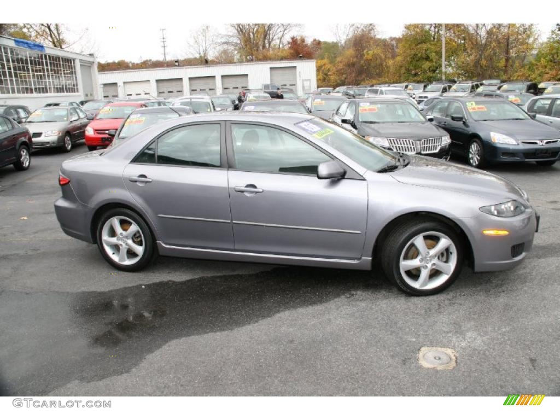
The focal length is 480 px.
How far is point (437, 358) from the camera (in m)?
3.240
